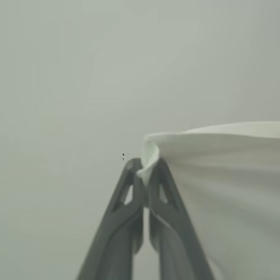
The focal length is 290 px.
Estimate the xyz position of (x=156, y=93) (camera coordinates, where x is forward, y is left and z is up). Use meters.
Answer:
(0.482, -0.028, 0.079)

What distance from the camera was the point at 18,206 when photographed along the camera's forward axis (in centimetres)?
46.8

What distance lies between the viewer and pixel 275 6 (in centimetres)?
50.3

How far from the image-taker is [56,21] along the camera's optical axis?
0.475m

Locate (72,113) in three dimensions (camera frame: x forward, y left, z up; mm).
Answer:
(471, 108, 43)

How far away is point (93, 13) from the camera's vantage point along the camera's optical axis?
1.573ft

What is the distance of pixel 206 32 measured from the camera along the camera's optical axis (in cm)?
49.3

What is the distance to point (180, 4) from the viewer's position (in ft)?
1.609

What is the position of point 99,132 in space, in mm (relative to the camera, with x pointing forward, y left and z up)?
(476, 65, 12)

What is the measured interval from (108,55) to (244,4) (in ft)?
0.846

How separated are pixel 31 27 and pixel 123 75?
0.543 feet

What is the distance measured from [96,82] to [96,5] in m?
0.129

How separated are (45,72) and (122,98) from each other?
0.130 metres

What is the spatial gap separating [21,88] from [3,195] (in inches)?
6.81

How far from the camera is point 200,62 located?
1.610ft

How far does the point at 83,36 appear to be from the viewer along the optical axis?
0.476 meters

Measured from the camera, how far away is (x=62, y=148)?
0.471m

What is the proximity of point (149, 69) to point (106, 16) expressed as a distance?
0.112 meters
